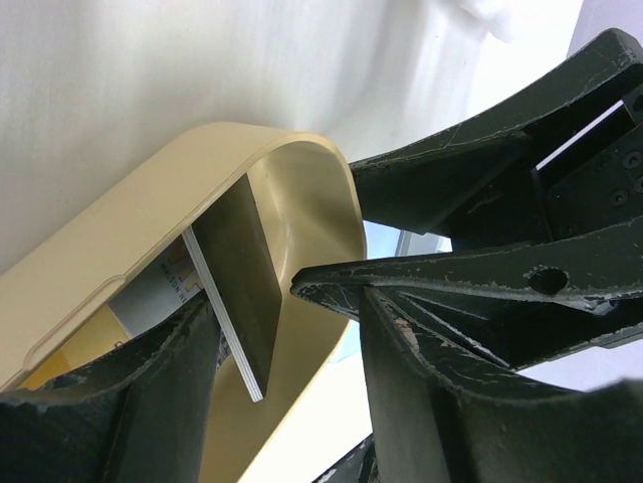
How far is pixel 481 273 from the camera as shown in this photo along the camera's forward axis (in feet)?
0.435

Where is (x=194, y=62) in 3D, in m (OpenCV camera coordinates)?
(-0.043, -0.059, 0.142)

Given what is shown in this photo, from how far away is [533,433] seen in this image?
0.048m

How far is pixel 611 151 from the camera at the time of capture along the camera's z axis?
0.487ft

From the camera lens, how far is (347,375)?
31.0 centimetres

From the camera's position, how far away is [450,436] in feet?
0.209

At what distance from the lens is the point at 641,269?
0.366 feet

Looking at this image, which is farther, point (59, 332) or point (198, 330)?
point (198, 330)

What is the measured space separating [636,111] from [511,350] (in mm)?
88

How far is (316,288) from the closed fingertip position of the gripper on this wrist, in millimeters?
11

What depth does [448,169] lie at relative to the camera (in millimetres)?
169

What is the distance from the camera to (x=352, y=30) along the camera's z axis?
0.671 feet

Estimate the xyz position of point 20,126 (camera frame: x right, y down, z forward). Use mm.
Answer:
(-77, -30, 106)

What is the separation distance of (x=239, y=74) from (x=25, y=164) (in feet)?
0.262

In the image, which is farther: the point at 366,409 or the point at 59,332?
the point at 366,409

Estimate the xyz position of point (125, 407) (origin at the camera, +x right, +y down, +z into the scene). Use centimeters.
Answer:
(-2.9, 2.4, 6.2)

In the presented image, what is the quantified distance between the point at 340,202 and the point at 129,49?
3.50 inches

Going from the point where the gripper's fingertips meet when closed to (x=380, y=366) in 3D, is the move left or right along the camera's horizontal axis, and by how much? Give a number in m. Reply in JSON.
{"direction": "right", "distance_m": 0.026}

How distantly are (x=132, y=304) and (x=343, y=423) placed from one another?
23.7cm

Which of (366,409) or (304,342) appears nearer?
(304,342)

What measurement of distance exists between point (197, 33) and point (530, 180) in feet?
0.435

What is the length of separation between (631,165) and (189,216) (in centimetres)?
13.7

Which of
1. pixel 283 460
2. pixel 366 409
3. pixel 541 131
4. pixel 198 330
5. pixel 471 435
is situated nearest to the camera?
pixel 471 435

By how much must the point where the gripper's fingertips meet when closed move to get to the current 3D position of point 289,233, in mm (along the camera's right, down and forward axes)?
(-3, -22, 41)

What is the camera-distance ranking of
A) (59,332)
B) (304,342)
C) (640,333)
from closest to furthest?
(59,332) < (640,333) < (304,342)

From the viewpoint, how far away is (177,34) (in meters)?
0.134

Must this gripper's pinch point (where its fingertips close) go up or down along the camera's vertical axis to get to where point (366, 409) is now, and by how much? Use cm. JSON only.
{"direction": "down", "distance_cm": 11.9}
